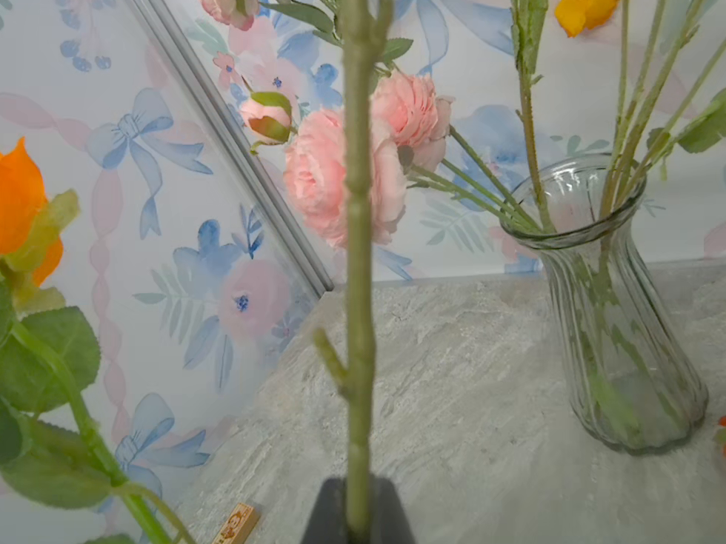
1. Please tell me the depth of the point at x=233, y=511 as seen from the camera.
The estimated depth of the point at x=233, y=511 from the camera is 59.1 cm.
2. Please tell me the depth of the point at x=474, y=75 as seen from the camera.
The estimated depth of the point at x=474, y=75 from the camera is 56.3 cm.
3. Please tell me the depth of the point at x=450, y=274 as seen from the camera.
The estimated depth of the point at x=450, y=274 from the camera is 77.7 cm.
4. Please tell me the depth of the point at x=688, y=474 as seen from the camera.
The estimated depth of the point at x=688, y=474 from the camera is 39.6 cm.
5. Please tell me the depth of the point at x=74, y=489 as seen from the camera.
The estimated depth of the point at x=74, y=489 from the camera is 15.0 cm.
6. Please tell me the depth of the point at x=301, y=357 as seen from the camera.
The estimated depth of the point at x=301, y=357 from the camera is 78.0 cm.
